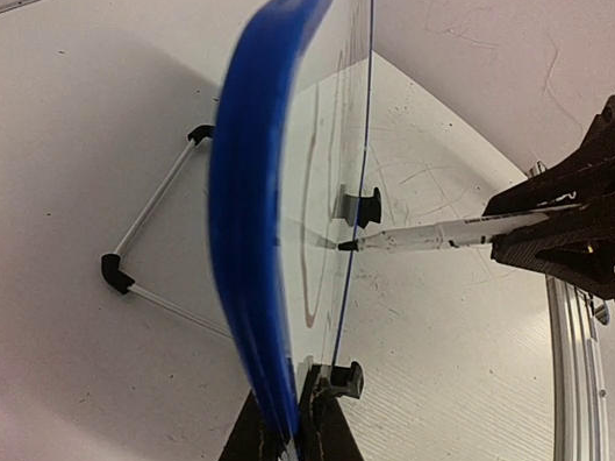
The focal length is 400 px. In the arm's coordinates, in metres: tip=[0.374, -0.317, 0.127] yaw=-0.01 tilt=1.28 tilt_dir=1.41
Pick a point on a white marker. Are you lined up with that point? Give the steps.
White marker: pixel (457, 233)
Where the gripper would land if lowered straight down: (190, 445)
Offset right in the picture: about 0.050 m
Offset up in the picture: about 0.049 m
Picture right, in the arm's axes = (cos(yaw), sin(yaw)) = (cos(-0.01), sin(-0.01)) = (1.000, -0.010)
Picture up, in the arm's axes = (-sin(yaw), cos(yaw)) = (0.010, 1.000)
Move = offset right * picture right + offset up * picture up = 0.050 * (1.000, -0.010) + 0.049 * (0.010, 1.000) = (0.050, 0.049) m
New position = tip + move = (0.374, -0.317) + (0.050, 0.049) = (0.424, -0.268) m
Distance to move = sqrt(0.050^2 + 0.049^2) = 0.070 m
Lined up (within 0.02 m)? 0.070 >= 0.02, so no
